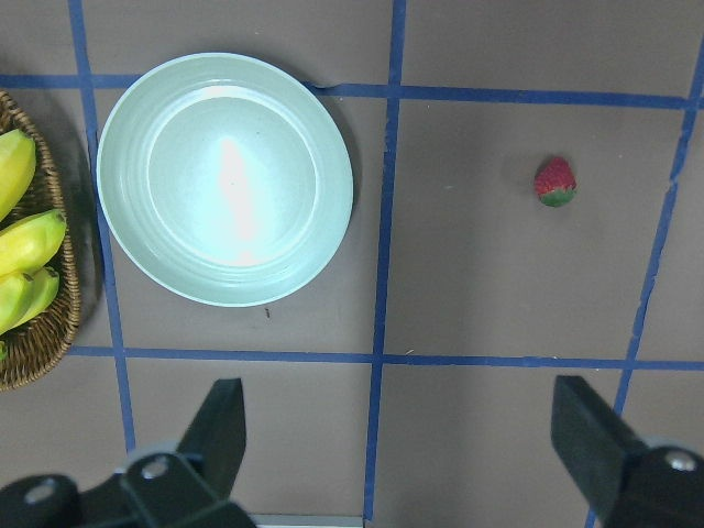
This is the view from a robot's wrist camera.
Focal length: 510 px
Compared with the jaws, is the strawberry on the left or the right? Right
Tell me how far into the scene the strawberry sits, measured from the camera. Roughly 399 millimetres
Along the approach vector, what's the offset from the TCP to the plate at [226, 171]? Roughly 267 millimetres
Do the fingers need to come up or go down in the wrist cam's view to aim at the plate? Up
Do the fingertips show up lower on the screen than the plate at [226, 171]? Yes
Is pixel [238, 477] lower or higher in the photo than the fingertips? Lower
